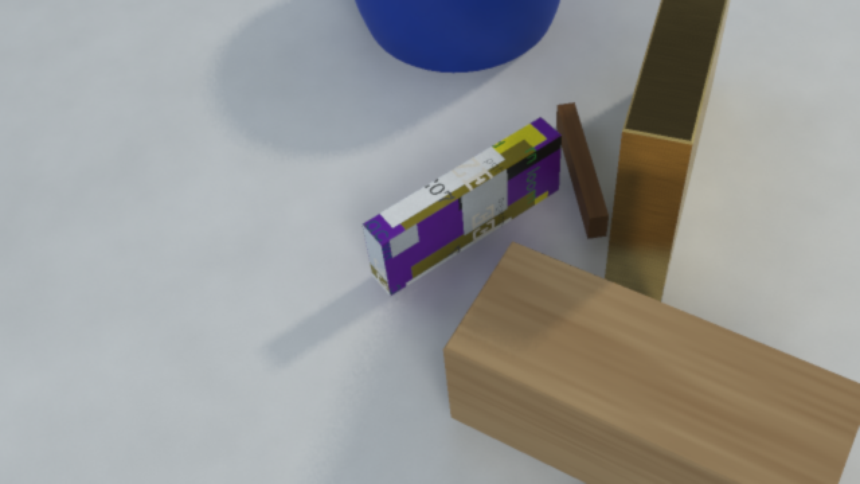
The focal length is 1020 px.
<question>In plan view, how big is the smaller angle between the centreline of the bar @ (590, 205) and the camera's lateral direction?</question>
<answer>83°</answer>
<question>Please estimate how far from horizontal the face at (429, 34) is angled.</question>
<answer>84°</answer>
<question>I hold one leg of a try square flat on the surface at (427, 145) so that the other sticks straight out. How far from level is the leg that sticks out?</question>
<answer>90°</answer>
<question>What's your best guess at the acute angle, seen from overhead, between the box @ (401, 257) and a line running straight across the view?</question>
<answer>36°</answer>
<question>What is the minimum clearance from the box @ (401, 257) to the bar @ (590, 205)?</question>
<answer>0.7 cm</answer>
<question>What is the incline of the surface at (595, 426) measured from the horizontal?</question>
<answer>89°</answer>
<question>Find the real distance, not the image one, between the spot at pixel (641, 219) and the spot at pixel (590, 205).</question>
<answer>6.2 cm</answer>
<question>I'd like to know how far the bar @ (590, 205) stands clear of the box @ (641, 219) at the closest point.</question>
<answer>0.5 cm</answer>
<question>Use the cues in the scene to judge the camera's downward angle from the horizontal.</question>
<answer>53°</answer>
